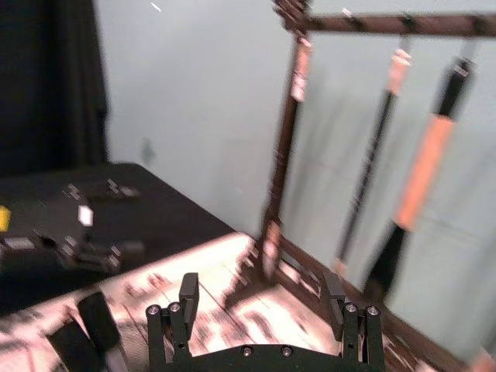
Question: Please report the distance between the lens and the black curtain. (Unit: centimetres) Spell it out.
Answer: Eighty-two centimetres

